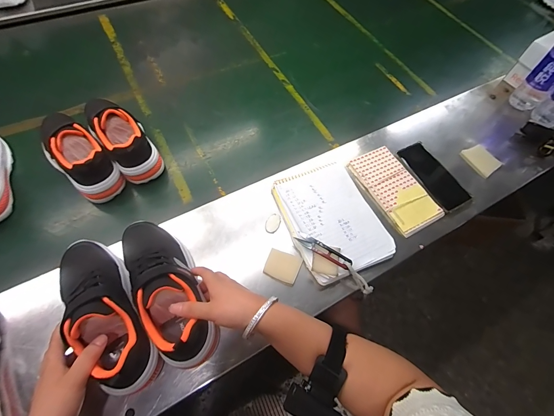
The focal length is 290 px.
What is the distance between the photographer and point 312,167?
58.6 centimetres

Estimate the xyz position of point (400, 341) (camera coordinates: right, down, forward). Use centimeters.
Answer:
(51.3, 55.0, 120.2)

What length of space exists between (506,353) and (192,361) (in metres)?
1.454

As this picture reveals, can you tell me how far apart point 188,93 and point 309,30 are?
1.449ft

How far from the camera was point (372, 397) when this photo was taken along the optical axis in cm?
31.3

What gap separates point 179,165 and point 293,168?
0.240 meters

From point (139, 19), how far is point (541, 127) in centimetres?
110.0

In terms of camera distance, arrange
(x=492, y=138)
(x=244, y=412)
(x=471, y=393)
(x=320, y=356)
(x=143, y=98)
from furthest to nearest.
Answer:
(x=471, y=393), (x=492, y=138), (x=143, y=98), (x=244, y=412), (x=320, y=356)

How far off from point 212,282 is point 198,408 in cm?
52.2

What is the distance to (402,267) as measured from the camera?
1284 mm

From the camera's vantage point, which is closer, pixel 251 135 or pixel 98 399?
pixel 98 399

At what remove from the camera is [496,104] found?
786mm

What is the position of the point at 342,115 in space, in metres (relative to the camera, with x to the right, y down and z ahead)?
(0.162, -0.228, 0.717)

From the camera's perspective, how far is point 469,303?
1.286 metres

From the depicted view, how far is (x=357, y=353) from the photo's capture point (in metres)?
0.332

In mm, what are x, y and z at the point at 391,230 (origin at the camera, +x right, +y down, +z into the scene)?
(215, 42, 543)

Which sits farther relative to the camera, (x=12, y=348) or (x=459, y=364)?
(x=459, y=364)

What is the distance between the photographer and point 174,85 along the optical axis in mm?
731

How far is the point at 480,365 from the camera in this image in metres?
1.213

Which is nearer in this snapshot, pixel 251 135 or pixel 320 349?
pixel 320 349

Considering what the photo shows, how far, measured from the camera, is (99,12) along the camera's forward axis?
84.9cm

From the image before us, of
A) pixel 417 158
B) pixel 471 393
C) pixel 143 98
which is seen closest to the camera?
pixel 417 158

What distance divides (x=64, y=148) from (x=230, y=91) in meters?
0.389
